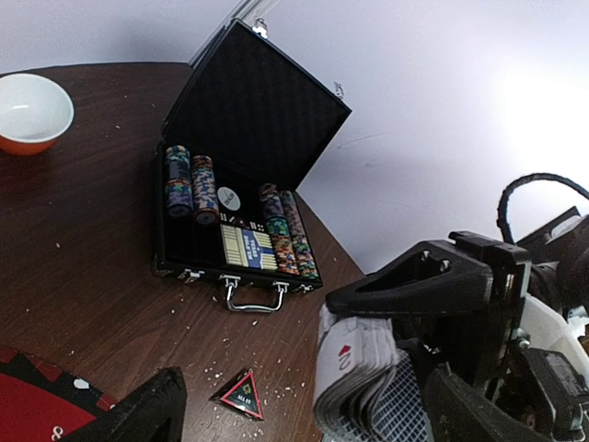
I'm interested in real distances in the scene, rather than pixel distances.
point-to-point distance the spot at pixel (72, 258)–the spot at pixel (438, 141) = 68.6 cm.
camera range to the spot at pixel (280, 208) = 54.1 cm.
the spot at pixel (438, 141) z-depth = 62.0 cm.
